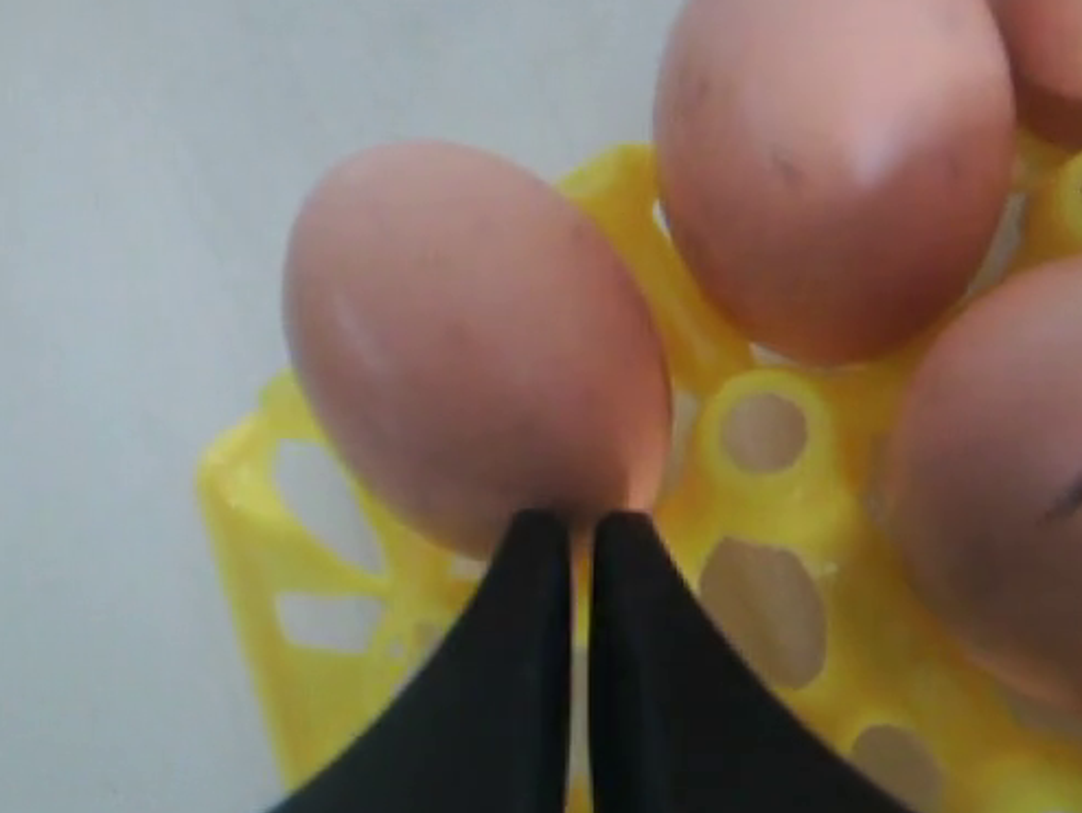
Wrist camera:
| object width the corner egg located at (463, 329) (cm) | 3.9 |
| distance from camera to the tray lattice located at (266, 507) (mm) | 158 |
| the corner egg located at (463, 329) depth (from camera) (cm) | 11.1 |
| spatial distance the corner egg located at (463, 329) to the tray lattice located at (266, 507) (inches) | 2.5 |
